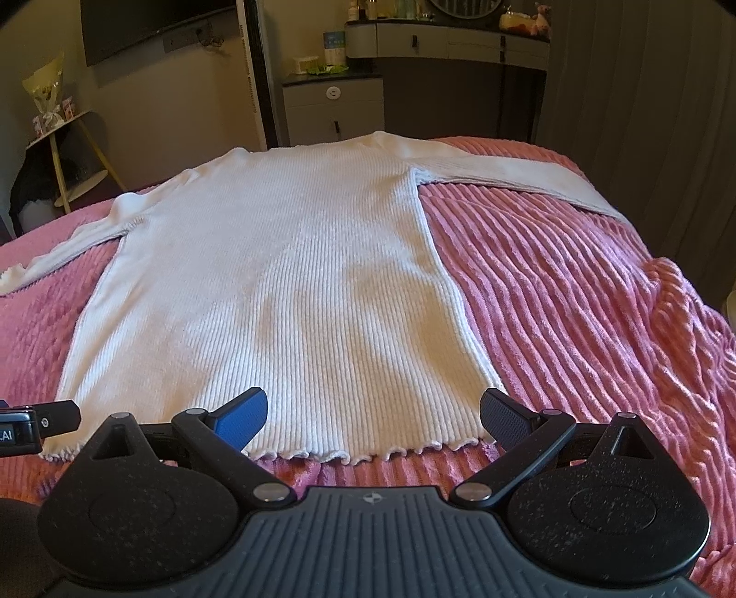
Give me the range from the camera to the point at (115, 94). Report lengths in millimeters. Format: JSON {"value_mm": 1225}
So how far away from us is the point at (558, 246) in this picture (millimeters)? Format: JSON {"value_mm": 303}
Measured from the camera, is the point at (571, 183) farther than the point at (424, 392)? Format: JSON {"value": true}
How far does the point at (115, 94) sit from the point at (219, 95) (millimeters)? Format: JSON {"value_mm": 668}
